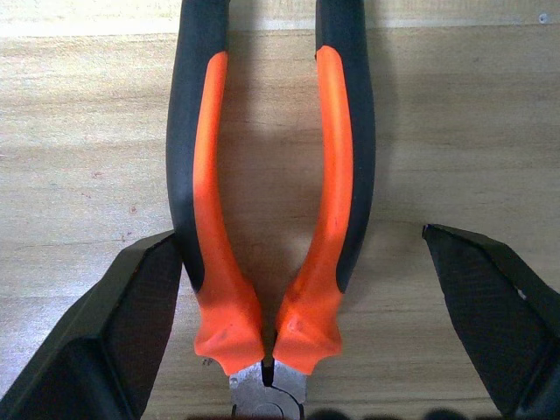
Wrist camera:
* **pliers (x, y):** column 334, row 175
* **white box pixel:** Not visible.
